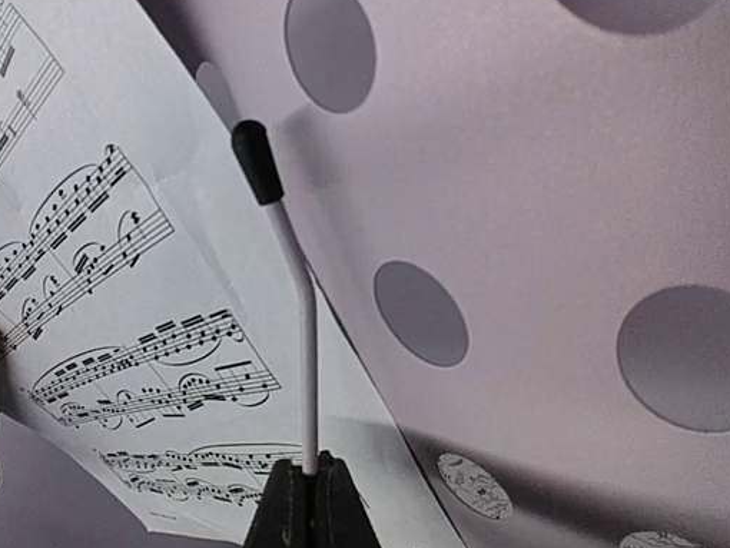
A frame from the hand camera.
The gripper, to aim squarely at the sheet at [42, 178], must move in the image up.
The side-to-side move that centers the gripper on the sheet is 7.3 centimeters to the left.
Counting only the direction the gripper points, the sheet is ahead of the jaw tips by 5.2 centimeters.
